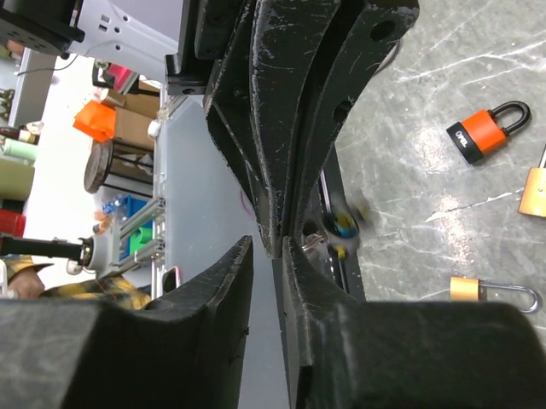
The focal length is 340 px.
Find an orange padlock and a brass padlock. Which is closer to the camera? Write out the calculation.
Orange padlock: pixel (479, 135), depth: about 34.7 cm
Brass padlock: pixel (533, 198), depth: about 30.8 cm
Comparison: 30.8 < 34.7
Closer: brass padlock
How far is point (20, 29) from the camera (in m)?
0.33
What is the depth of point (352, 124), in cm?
49.8
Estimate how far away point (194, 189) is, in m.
0.80
